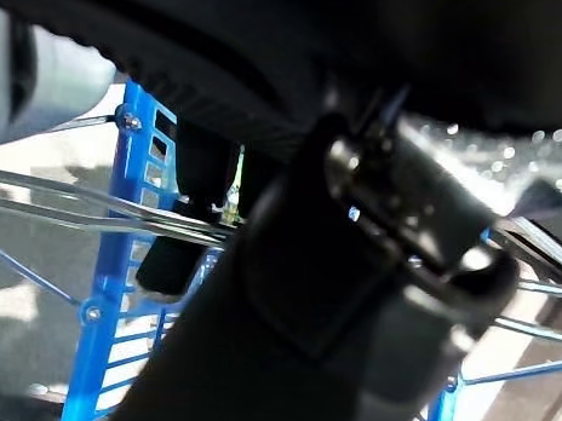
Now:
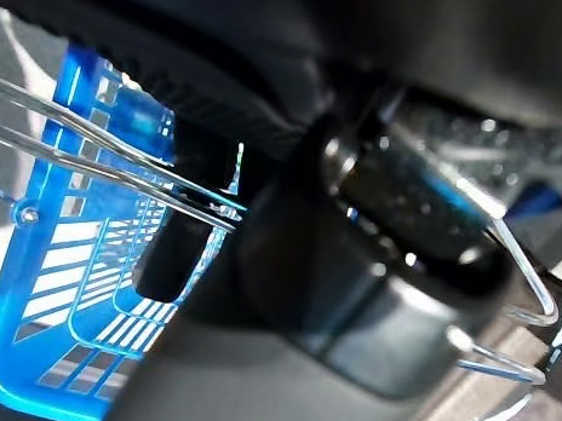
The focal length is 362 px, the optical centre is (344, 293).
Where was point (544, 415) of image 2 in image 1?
out of view
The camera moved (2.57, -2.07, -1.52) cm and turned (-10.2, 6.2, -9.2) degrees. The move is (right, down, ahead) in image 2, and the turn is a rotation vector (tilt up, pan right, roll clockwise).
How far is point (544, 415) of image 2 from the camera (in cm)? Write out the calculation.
Same point in image 1: out of view, so can't triangulate
Depth ≈ 84.9 cm
